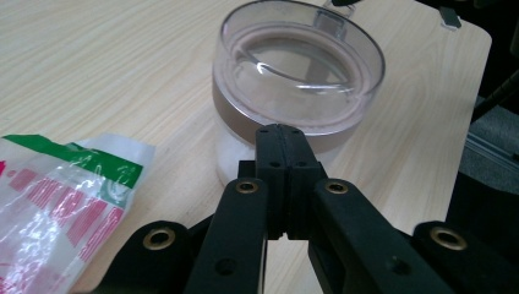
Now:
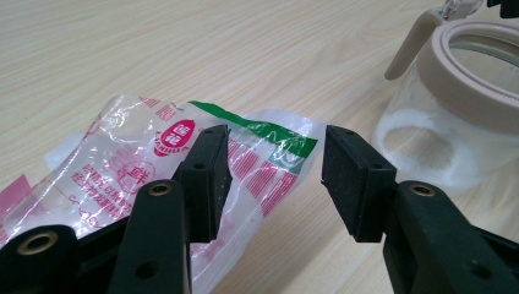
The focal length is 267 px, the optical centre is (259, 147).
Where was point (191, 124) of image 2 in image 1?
[1, 167]
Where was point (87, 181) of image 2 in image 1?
out of view
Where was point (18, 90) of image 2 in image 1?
out of view
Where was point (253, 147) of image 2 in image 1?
[79, 182]
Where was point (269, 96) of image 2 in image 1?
[137, 107]
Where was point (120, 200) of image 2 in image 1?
out of view
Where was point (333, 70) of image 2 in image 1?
[210, 69]
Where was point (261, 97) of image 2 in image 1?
[127, 110]
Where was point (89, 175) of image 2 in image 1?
out of view
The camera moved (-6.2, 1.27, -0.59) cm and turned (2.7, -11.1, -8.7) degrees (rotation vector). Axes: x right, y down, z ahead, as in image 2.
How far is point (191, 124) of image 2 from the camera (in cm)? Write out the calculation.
Match in image 1: (1, 167)
Lens distortion: small
With the camera's turn undone = (1, 167) rotated by (-2.7, 11.1, 8.7) degrees = (85, 146)
Shift in x = 85 − 191 = -106 px
Pixels from centre = 85 − 259 = -174 px
Depth = (focal length × move right − pixels from centre × move ahead) ÷ shift = (267 × (-6.2) − (-174) × (-0.59)) ÷ (-106) = (-1655.4 − 102.66) ÷ (-106) = -1758.06 ÷ (-106) = 16.6 cm
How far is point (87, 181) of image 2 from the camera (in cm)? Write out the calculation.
Match in image 1: out of view, so can't triangulate
Depth by eye ≈ 13.4 cm
